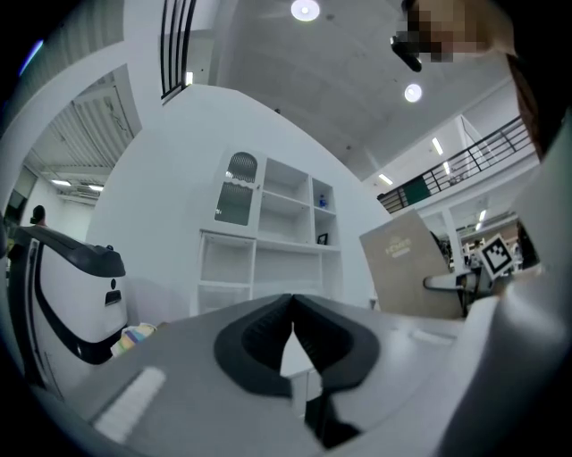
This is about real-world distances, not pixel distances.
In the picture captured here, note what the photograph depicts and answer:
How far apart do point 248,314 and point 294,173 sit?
118.9 cm

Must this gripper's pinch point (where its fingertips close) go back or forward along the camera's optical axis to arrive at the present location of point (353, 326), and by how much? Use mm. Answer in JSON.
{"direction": "back", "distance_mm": 53}

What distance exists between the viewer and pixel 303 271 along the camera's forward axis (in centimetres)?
115.2

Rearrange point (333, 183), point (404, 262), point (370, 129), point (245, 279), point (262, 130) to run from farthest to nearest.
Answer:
point (370, 129), point (333, 183), point (262, 130), point (245, 279), point (404, 262)

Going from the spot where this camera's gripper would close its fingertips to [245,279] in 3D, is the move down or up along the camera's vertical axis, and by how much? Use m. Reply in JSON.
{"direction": "down", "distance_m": 0.304}

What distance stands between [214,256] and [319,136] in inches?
198.76

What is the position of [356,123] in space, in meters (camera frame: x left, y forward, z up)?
(-2.299, 3.605, 3.570)

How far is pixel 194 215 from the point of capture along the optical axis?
91.5 centimetres

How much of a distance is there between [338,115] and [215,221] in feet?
16.30

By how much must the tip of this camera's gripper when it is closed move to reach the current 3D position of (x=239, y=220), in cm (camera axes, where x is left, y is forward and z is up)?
(28.0, 62.3, 10.1)

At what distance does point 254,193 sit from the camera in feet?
2.69

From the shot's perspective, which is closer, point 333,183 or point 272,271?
point 272,271

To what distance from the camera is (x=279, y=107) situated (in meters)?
3.27

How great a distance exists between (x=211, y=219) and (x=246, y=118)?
5.269 feet

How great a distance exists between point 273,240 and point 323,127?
482.4 cm

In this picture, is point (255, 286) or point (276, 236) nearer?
point (255, 286)

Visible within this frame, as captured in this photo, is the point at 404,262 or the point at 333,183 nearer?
the point at 404,262

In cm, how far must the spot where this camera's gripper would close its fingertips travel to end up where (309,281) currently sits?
114.0

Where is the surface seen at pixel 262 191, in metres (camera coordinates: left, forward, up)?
(0.172, 0.864, 0.246)

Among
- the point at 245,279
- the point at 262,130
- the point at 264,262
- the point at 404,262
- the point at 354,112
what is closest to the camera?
the point at 404,262

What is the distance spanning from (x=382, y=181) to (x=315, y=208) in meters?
5.46

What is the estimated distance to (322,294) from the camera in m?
1.15

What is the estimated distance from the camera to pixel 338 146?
4538 millimetres

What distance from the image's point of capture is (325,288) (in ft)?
3.76

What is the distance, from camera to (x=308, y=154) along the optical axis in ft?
5.63

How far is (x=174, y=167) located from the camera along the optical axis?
3.000 ft

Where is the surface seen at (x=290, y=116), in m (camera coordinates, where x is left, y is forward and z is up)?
(-0.082, 3.543, 3.556)
